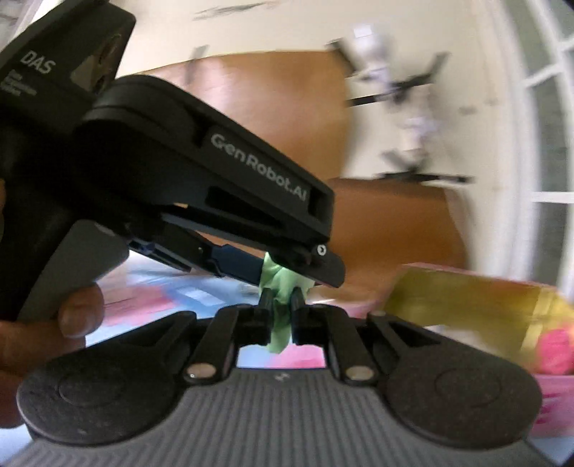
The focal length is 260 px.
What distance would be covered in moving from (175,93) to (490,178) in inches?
27.01

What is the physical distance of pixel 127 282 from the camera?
1.240 ft

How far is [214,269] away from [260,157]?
0.402 ft

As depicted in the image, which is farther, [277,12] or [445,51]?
[277,12]

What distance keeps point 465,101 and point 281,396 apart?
711 mm

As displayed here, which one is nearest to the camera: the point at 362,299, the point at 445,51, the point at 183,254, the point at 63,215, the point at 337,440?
the point at 337,440

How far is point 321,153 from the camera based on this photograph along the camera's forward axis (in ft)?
1.798

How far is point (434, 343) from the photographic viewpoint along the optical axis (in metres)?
0.064

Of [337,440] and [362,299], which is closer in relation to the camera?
[337,440]

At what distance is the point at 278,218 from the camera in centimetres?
7.6

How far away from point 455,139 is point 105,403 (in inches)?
26.89

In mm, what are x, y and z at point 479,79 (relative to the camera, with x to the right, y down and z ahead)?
(509, -386, 455)

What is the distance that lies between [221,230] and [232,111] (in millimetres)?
568

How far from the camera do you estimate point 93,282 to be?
7.9 cm

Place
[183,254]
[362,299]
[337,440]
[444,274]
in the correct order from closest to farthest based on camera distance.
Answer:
[337,440] → [183,254] → [362,299] → [444,274]

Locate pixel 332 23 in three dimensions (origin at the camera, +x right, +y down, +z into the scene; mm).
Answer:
(133, -527, 519)

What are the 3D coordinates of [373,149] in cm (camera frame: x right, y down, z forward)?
(20.4, -17.7, 53.8)

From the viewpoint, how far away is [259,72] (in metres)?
0.553

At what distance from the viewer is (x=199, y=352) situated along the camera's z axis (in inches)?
2.50

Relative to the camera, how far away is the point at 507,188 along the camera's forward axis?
45.0 centimetres

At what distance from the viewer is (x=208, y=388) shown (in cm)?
5.0

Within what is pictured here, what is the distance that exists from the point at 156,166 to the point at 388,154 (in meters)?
0.562

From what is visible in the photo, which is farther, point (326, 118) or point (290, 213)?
point (326, 118)
